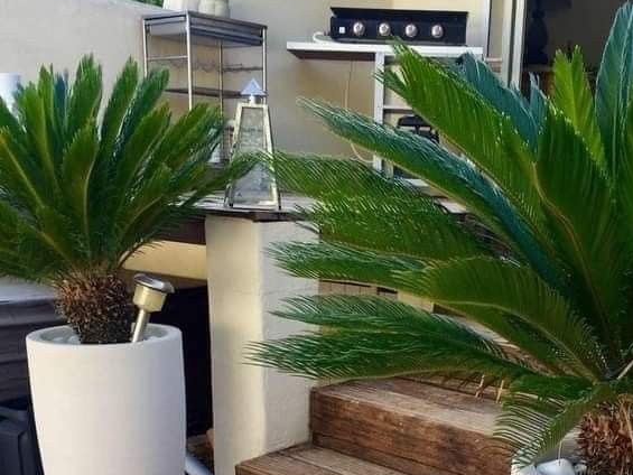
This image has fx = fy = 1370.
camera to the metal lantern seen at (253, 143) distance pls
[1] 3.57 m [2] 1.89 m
[1]
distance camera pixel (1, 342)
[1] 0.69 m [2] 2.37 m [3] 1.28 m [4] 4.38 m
[4]
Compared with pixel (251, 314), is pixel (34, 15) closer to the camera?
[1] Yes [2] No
[2]
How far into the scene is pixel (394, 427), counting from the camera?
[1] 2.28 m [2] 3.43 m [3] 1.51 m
[2]
